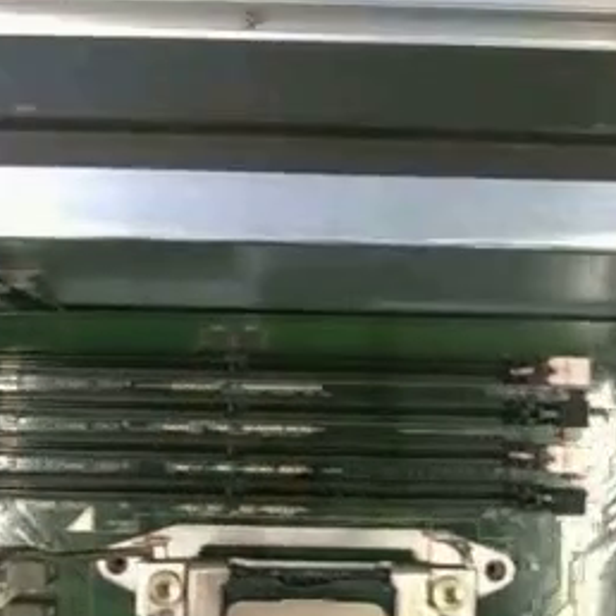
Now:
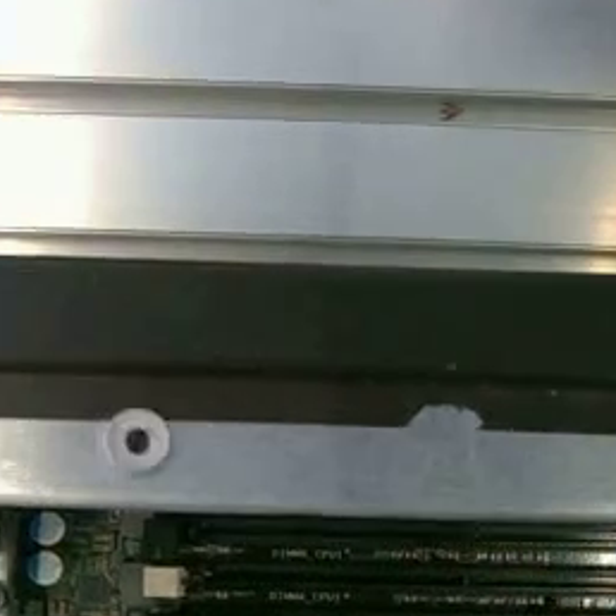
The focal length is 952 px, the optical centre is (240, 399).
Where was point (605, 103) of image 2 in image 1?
[394, 11]
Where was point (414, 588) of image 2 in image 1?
[184, 457]
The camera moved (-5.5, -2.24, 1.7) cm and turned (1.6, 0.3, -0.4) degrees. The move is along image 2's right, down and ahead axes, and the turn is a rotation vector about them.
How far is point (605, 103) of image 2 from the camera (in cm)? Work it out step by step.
Match in image 1: (394, 11)
Lens distortion: small
Corrected for the turn = (394, 11) rotated by (-1.6, -0.3, 0.4) degrees = (390, 43)
Shift in x = 390 - 605 = -215 px
Pixels from centre = 390 - 240 = 150 px
Depth = (focal length · move right - pixels from centre · move ahead) / shift = (952 · (-5.5) - 150 · 1.7) / (-215) = (-5236 - 255) / (-215) = -5491 / (-215) = 25.5 cm
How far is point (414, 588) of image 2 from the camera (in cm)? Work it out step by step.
Match in image 1: (184, 457)
Lens distortion: small
Corrected for the turn = (184, 457) rotated by (-1.6, -0.3, 0.4) degrees = (178, 483)
Shift in x = 178 - 414 = -236 px
Pixels from centre = 178 - 240 = -62 px
Depth = (focal length · move right - pixels from centre · move ahead) / shift = (952 · (-5.5) - (-62) · 1.7) / (-236) = (-5236 - (-105.4)) / (-236) = -5130.6 / (-236) = 21.7 cm
